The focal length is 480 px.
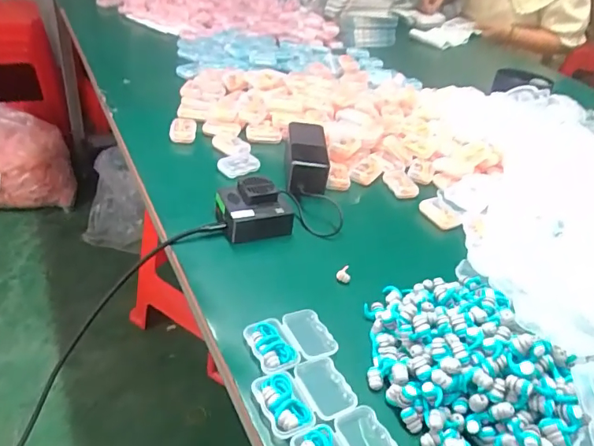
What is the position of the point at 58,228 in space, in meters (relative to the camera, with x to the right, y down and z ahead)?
(-0.830, 0.018, 1.690)

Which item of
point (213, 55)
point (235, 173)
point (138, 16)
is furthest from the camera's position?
point (138, 16)

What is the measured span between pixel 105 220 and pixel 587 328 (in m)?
1.543

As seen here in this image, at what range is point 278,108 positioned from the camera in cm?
77.6

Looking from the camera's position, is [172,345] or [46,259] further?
[46,259]

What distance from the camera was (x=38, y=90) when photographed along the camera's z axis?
2004 mm

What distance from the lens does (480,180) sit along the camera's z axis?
0.698 m

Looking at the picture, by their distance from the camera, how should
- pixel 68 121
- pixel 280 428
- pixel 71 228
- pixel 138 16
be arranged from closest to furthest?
pixel 280 428
pixel 138 16
pixel 71 228
pixel 68 121

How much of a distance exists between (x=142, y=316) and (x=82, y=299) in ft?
0.745

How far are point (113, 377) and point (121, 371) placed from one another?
26 millimetres

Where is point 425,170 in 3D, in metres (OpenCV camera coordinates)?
(0.194, -0.079, 0.735)

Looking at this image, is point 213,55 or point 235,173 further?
point 213,55

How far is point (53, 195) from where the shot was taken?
1780 millimetres

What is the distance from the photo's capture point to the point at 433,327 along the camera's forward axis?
1.432 ft

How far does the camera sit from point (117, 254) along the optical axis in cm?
159.1

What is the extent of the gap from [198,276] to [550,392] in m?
0.339

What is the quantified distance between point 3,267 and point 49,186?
0.378 m

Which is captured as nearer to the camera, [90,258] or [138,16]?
[138,16]

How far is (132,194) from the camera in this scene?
1716mm

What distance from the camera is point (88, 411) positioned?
1.143m

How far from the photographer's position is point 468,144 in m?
0.765

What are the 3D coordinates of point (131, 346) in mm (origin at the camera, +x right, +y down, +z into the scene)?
(-445, 332, 1307)

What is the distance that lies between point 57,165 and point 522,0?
65.37 inches
